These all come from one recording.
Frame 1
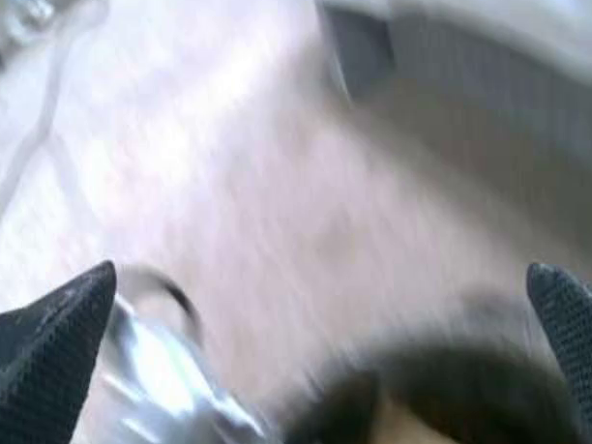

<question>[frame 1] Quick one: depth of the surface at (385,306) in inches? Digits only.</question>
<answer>27.4</answer>
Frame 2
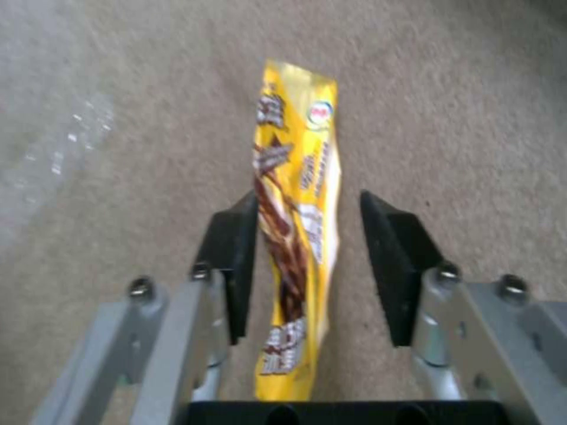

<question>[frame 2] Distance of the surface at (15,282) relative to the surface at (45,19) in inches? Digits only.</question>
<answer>8.1</answer>
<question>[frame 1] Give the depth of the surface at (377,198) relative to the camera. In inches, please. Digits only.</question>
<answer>31.2</answer>
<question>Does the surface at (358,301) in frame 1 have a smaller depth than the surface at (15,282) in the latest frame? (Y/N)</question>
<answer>N</answer>
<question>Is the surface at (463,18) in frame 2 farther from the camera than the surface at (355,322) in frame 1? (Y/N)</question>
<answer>N</answer>
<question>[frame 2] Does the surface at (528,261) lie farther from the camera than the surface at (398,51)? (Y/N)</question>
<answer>N</answer>
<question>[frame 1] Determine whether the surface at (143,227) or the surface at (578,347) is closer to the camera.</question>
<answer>surface at (578,347)</answer>
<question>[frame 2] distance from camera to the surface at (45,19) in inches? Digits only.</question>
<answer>11.8</answer>
